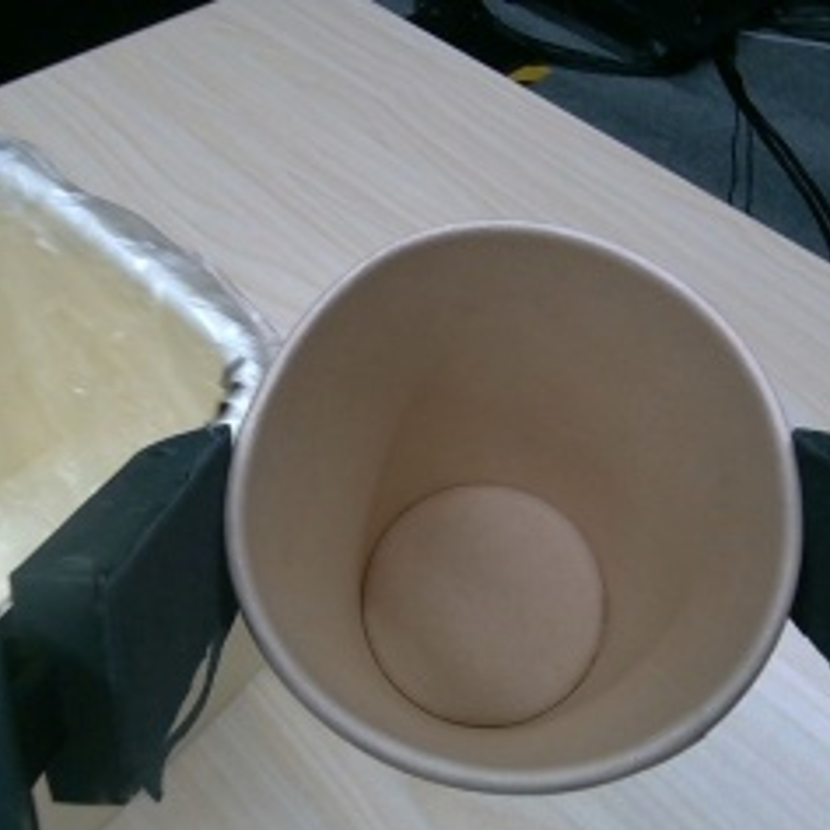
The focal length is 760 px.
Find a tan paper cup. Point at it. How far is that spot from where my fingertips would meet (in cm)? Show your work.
Where the fingertips would meet: pixel (499, 478), depth ≈ 11.2 cm
Tan paper cup: pixel (516, 527), depth ≈ 16.7 cm
Forward = object depth - fingertip depth = 16.7 - 11.2 = 5.5 cm
Right of the fingertips ≈ 0.8 cm
Down from the fingertips ≈ 1.5 cm
Total distance = √(forward² + right² + down²) = √(5.5² + 0.8² + 1.5²) = 5.8 cm
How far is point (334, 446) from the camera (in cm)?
11.9
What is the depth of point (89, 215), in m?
0.217
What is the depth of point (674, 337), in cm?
10.1
